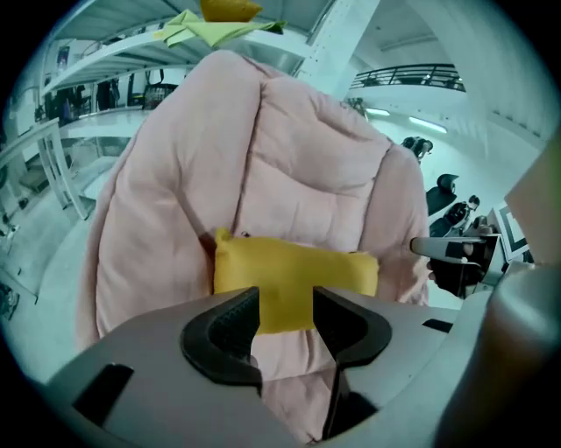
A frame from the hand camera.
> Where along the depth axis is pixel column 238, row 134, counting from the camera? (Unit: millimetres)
193 mm, roughly.
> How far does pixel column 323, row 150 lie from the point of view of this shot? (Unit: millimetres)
Roughly 257 mm from the viewpoint.
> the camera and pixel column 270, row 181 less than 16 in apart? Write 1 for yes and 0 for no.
1
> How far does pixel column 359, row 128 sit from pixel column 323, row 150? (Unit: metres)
Somewhere around 0.121 m.
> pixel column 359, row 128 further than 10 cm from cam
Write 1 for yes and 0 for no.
1
